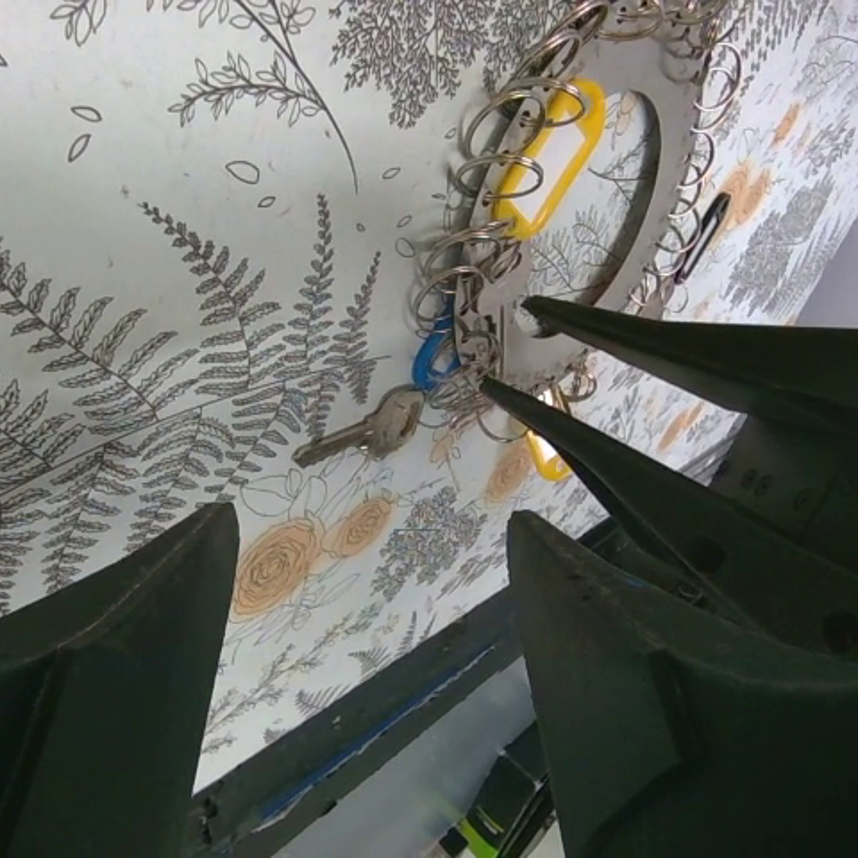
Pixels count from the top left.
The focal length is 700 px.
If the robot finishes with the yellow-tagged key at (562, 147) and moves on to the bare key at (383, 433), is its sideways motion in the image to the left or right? left
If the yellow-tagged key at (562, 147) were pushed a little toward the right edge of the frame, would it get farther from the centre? yes
